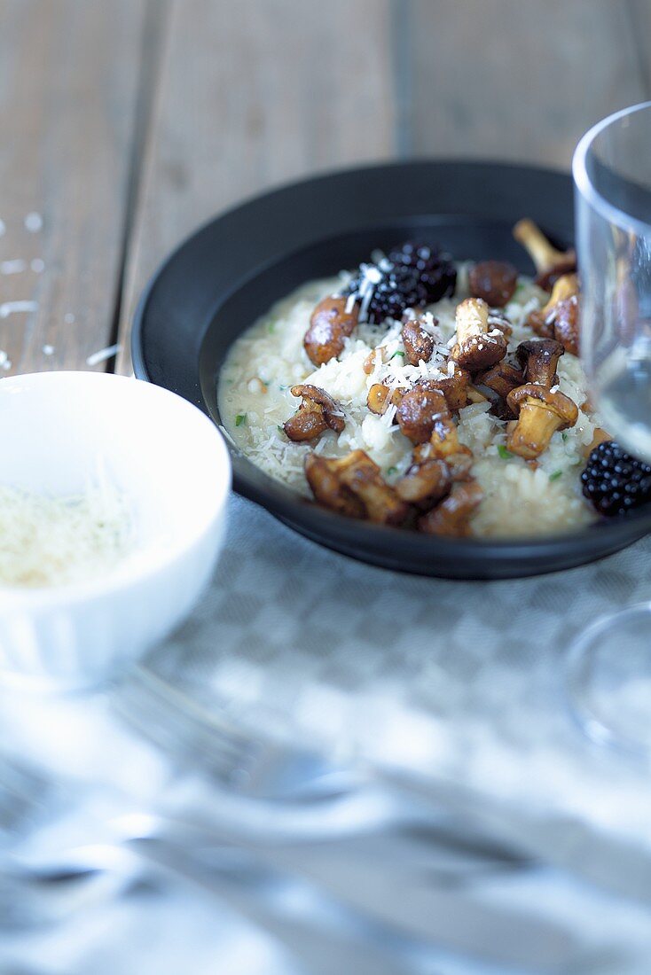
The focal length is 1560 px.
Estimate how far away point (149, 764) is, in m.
0.519
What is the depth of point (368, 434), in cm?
59.3
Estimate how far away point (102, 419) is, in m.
0.578
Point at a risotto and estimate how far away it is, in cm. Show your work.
Location: (388, 418)
Edge pixels: (224, 366), (591, 445)
Span in pixels = sqrt((591 - 224)^2 + (445 - 366)^2) = 375 px
Physical span: about 14.5 cm
Distance from the camera = focal length * physical span / span in pixels = 1560 * 14.5 / 375 = 60.3 cm
